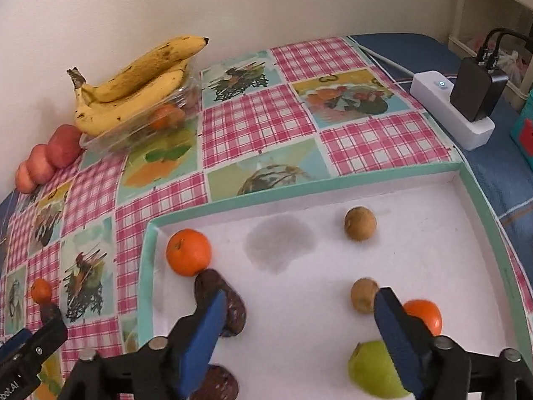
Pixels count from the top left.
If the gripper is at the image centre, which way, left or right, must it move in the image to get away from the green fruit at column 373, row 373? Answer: left
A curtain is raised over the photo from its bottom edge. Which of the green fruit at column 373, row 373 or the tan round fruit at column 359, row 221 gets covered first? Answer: the green fruit
